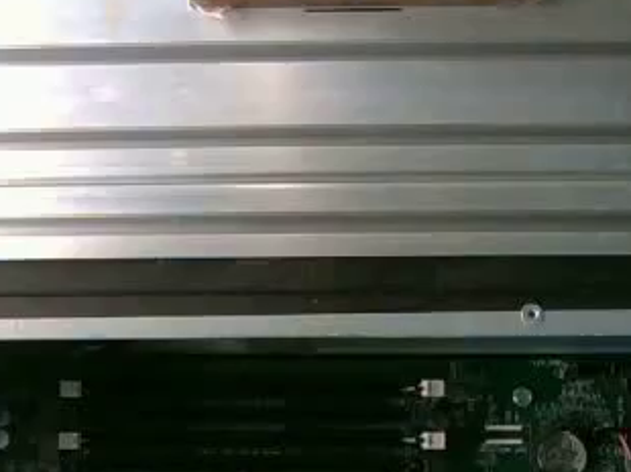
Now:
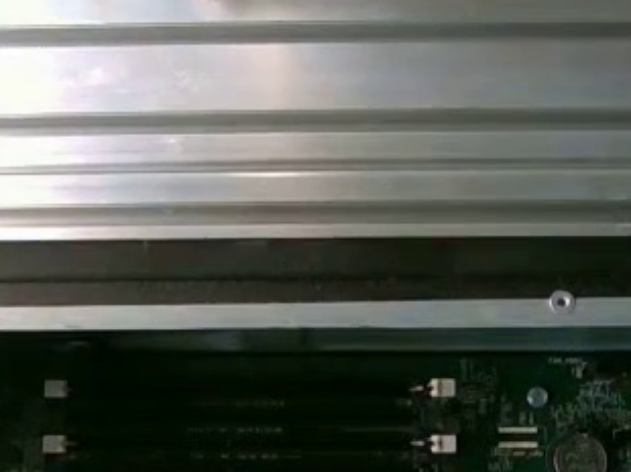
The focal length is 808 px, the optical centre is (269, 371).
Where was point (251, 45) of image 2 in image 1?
[253, 64]
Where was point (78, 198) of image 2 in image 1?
[90, 208]
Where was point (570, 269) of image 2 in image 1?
[539, 285]
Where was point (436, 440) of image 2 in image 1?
[427, 437]
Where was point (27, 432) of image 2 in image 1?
[43, 430]
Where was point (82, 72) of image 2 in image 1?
[93, 89]
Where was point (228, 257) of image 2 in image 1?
[234, 274]
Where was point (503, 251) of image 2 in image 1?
[479, 269]
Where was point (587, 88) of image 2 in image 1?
[570, 104]
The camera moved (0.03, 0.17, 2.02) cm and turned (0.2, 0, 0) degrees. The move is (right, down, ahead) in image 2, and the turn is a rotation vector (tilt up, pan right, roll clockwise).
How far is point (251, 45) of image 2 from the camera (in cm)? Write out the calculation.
Same point in image 1: (253, 64)
Lens distortion: small
With the camera's turn undone = (253, 64) rotated by (-0.2, 0, 0) degrees = (253, 67)
Disparity in y = 67 - 45 = 22 px
Pixels from centre = 67 - 371 = -304 px
Depth = (focal length · move down - pixels from centre · move ahead) / disparity = (808 · 0.17 - (-304) · 2.02) / 22 = (137.36 - (-614.08)) / 22 = 751.44 / 22 = 34.2 cm
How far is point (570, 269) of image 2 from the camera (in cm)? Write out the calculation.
Same point in image 1: (539, 285)
Lens distortion: small
With the camera's turn undone = (539, 285) rotated by (-0.2, 0, 0) degrees = (539, 288)
Disparity in x = 539 - 570 = -31 px
Pixels from centre = 539 - 269 = 270 px
Depth = (focal length · move right - pixels from centre · move ahead) / disparity = (808 · 0.03 - 270 · 2.02) / (-31) = (24.24 - 545.4) / (-31) = -521.16 / (-31) = 16.8 cm
